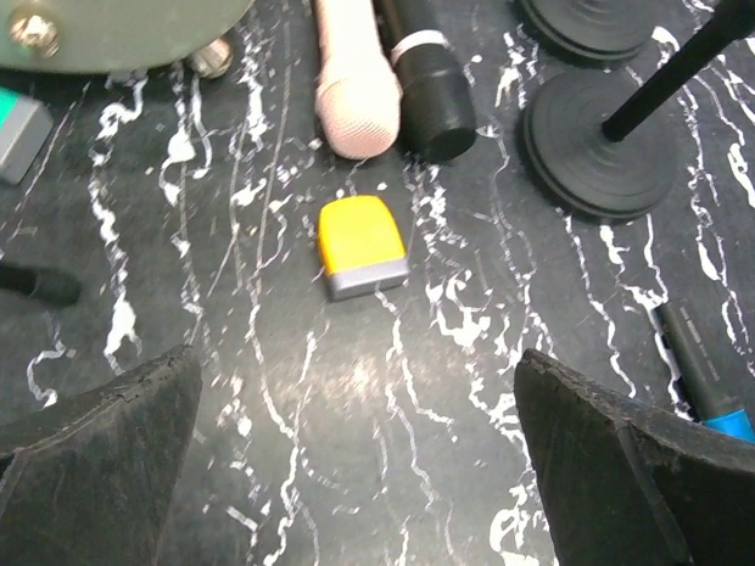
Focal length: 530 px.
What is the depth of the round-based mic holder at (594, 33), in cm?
39.5
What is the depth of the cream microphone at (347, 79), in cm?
30.7
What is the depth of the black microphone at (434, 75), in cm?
30.6
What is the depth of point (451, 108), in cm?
30.1
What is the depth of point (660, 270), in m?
0.34
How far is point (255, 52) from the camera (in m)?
0.34
